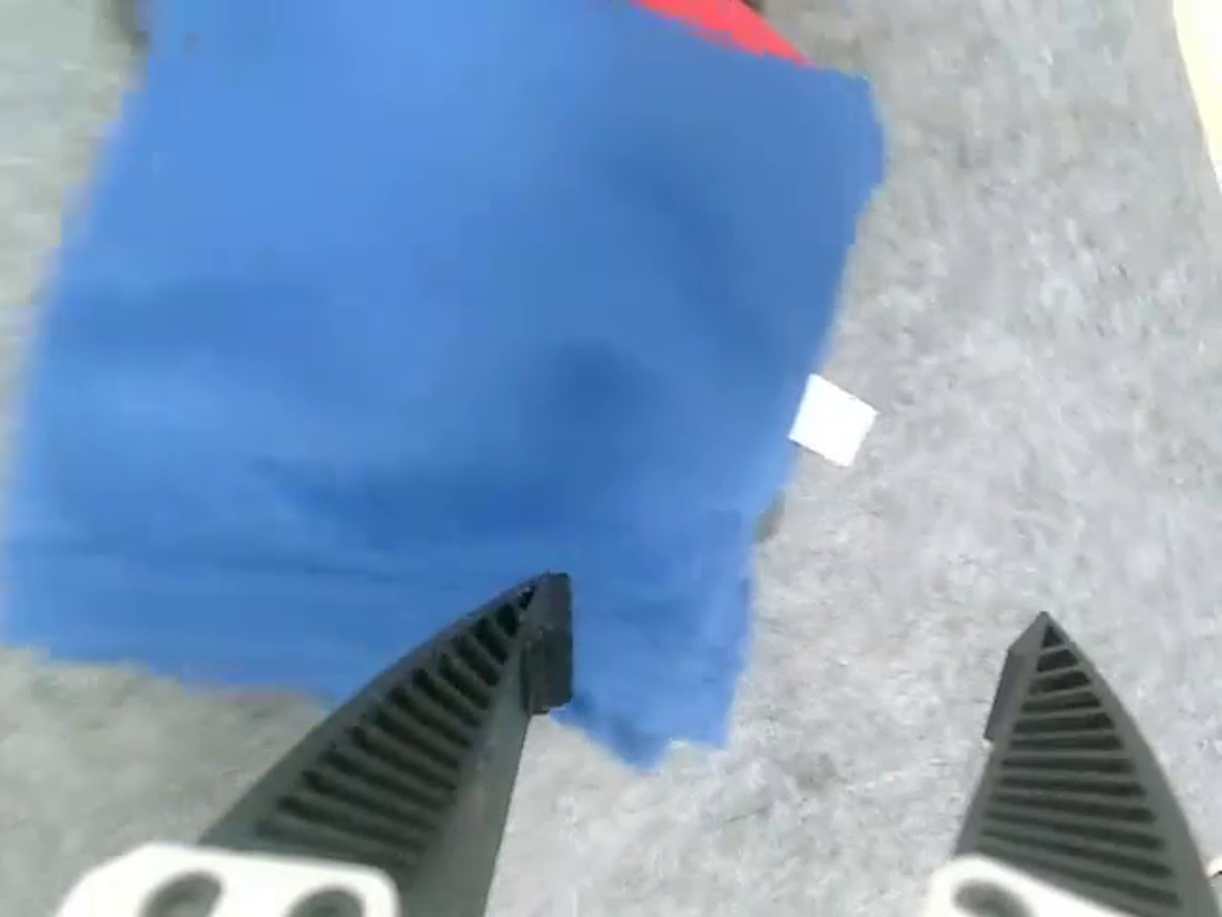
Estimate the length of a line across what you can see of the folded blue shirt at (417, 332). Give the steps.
True span ≈ 15.0 cm
Edge pixels: (58, 265), (797, 403)
Span in pixels = √((797 - 58)² + (403 - 265)²) = 752 px
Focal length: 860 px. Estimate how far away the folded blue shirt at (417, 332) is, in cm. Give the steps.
Distance from the camera = focal length × true span / span in pixels = 860 × 15.0 / 752 = 17.2 cm
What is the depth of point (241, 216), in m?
0.168
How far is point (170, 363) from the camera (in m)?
0.168
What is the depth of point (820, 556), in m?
0.261
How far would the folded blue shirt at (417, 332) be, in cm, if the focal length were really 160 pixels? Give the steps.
Distance from the camera = focal length × true span / span in pixels = 160 × 15.0 / 752 = 3.2 cm
